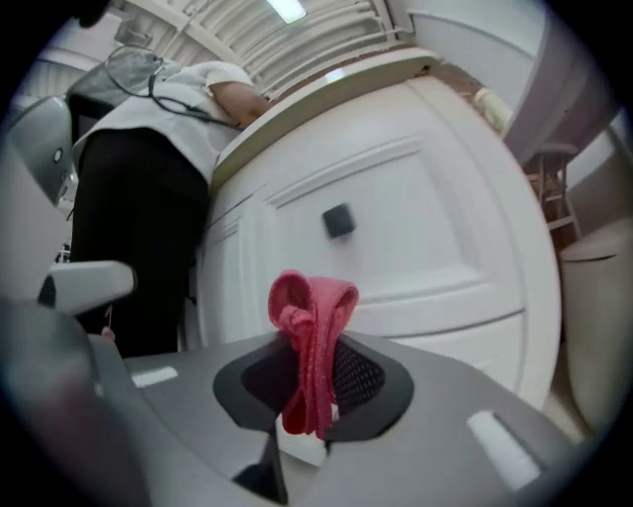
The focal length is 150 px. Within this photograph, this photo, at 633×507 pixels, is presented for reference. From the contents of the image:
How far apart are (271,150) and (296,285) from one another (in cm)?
26.4

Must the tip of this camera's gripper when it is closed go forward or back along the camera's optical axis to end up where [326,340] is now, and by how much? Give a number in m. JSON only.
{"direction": "back", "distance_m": 0.023}

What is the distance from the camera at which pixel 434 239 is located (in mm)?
109

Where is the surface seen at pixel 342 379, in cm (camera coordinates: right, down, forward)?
(1.6, 8.1, 7.8)

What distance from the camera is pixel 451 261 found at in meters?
0.100

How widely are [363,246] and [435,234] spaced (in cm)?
6.7

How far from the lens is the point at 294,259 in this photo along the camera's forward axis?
0.588 ft

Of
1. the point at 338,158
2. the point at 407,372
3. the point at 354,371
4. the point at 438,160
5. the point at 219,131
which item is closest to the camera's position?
the point at 407,372

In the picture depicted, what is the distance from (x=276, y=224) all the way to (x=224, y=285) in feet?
0.553

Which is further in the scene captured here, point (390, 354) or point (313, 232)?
point (313, 232)

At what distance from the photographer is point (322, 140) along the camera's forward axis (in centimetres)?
18.1

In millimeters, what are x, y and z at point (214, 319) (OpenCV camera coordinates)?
(-223, 144, 269)

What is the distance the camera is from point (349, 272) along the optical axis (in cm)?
14.4

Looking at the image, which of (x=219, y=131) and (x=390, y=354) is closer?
(x=390, y=354)

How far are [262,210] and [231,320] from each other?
0.655 feet

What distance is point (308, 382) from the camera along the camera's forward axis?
0.078 metres

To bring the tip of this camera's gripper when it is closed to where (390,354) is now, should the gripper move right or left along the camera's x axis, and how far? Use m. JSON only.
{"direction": "right", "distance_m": 0.044}

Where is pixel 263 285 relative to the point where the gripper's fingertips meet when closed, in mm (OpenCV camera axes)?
(-69, -7, 93)

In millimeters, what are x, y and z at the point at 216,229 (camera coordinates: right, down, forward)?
(-231, -53, 299)

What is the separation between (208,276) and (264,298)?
0.673 ft

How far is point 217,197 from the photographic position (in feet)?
1.059

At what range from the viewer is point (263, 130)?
210mm

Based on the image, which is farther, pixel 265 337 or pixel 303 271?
pixel 303 271

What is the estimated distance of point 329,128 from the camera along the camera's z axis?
0.178m

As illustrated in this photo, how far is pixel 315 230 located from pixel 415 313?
0.132m

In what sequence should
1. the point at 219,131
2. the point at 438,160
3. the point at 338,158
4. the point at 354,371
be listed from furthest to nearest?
1. the point at 219,131
2. the point at 338,158
3. the point at 438,160
4. the point at 354,371

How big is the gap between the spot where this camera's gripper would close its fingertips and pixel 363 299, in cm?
5.7
